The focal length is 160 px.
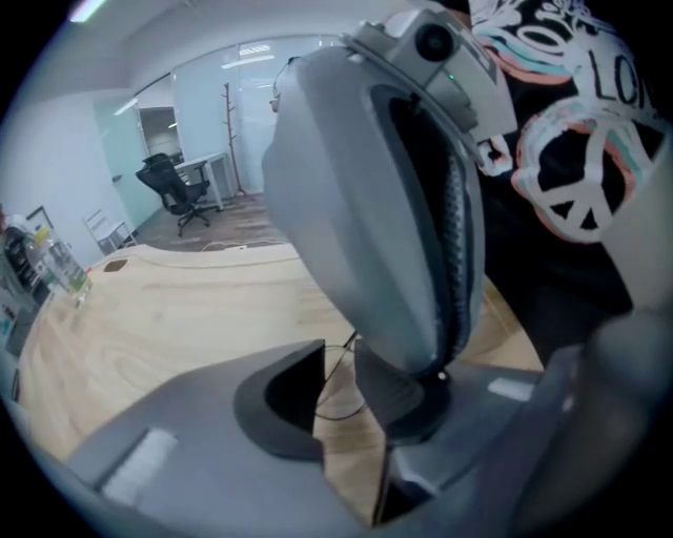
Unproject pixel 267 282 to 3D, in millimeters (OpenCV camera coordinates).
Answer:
(-81, 21, 170)

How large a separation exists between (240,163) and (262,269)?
2.760 metres

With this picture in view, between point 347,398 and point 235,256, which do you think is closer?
point 347,398

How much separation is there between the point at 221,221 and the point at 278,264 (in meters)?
2.189

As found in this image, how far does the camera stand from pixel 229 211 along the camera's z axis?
190.0 cm

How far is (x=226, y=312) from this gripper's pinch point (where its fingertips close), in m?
0.126

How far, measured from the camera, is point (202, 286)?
157 millimetres

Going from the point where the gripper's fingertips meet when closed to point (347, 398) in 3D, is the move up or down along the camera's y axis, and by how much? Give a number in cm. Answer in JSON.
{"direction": "down", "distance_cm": 4.6}

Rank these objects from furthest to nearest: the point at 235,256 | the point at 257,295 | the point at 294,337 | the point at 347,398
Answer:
the point at 235,256
the point at 257,295
the point at 294,337
the point at 347,398

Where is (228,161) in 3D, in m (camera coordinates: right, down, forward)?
(-1.682, -1.559, 1.879)

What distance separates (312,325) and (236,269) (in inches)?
4.91

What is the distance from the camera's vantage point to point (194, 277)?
16.5 cm

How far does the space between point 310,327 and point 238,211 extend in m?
2.341

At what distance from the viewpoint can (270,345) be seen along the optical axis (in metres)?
0.121

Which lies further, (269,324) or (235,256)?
(235,256)

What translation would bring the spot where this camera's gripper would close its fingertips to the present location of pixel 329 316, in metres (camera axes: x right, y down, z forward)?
(-0.017, -0.003, 0.035)

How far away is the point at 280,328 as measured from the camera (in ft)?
0.437

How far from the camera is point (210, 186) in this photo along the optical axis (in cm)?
173.1

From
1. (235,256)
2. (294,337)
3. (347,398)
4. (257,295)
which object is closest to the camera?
(347,398)

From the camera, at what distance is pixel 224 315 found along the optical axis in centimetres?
13.5

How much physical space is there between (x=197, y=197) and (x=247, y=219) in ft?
2.279

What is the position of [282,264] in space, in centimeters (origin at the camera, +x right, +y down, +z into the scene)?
(-7.1, 0.1, 19.1)

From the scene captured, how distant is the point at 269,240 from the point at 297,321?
1.527 m

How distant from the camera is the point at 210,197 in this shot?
75.56 inches

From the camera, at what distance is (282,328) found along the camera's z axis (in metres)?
0.133
